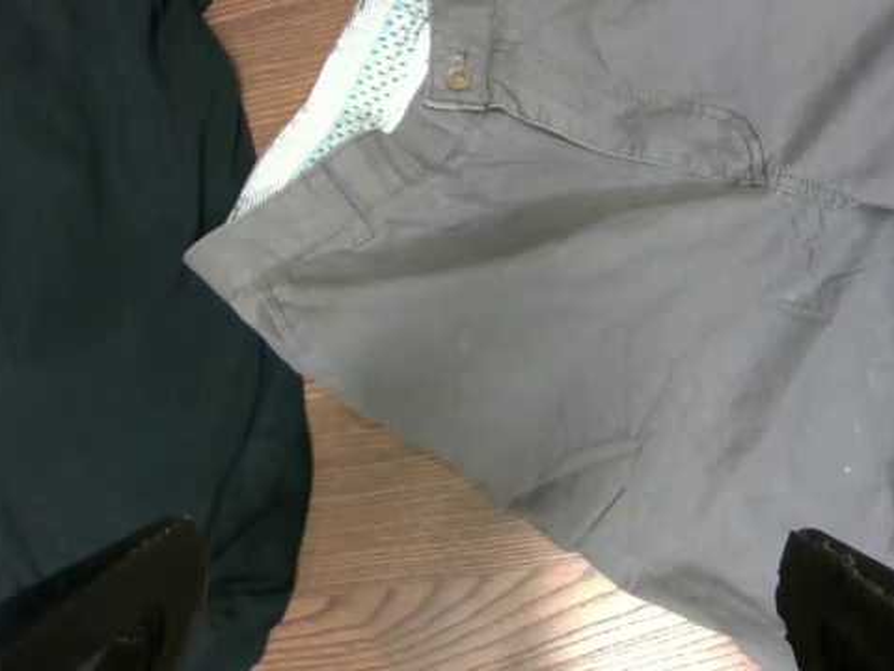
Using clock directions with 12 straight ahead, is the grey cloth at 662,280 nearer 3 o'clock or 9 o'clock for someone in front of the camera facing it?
9 o'clock
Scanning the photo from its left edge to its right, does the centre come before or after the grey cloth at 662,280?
Before
